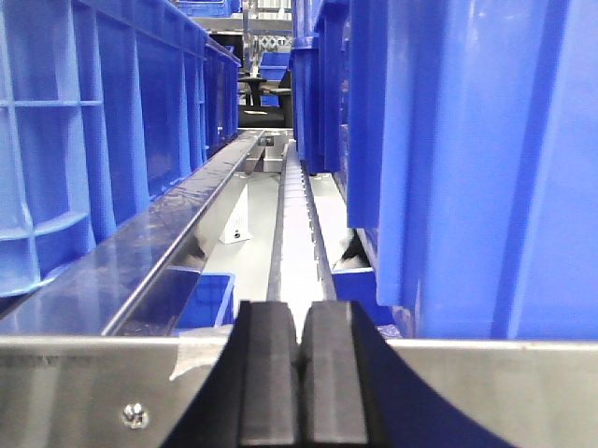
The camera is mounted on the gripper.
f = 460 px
the rail at <75, 391> depth: 16.8 centimeters
greater camera distance (the point at <133, 129>, the point at <88, 16>): the point at <133, 129>
larger camera distance the point at <14, 247> or the point at <454, 327>: the point at <14, 247>
